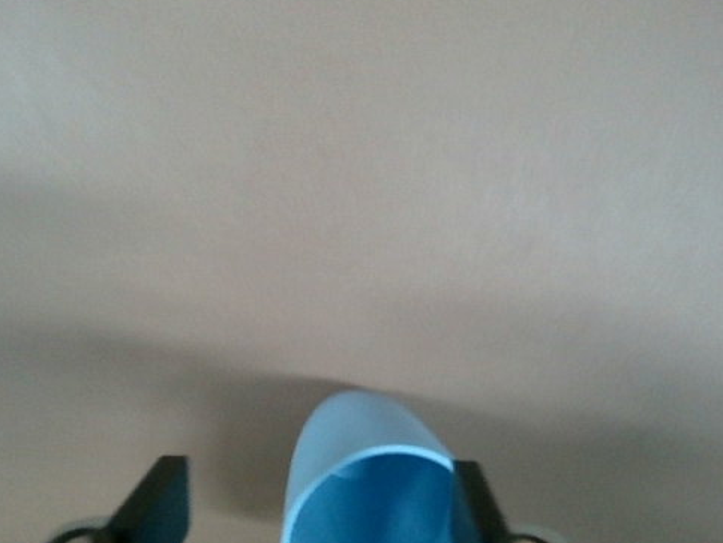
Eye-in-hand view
Camera distance of the blue cup (centimetres)? Number only. 27.4
Camera distance of the point at 20,444 (centimetres)? Number only. 29.0
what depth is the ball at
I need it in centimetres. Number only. Not in view.
Between the point at 540,75 and the point at 171,75, what's the distance (centimetres)? Number only. 18.3
